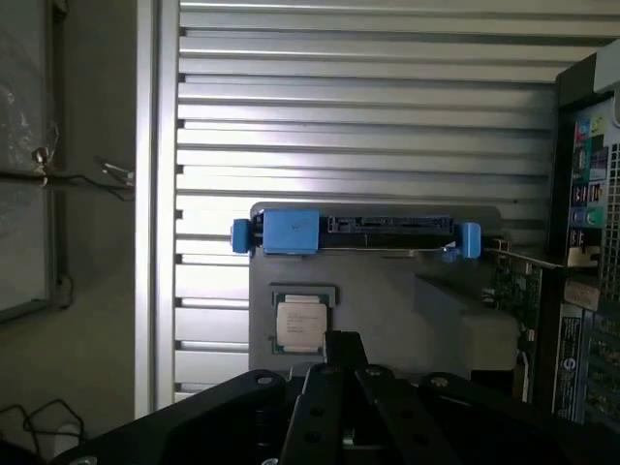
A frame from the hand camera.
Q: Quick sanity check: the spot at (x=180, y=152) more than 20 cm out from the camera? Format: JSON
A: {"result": true}
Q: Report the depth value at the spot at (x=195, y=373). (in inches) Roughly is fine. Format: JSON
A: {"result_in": 14}
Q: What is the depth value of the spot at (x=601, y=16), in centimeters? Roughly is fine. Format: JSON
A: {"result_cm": 32}
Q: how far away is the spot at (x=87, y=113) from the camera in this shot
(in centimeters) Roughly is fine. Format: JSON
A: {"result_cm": 112}
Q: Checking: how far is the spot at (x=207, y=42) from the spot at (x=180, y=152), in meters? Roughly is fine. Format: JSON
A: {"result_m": 0.10}
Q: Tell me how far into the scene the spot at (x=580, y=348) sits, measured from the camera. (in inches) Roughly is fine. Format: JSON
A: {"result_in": 12}
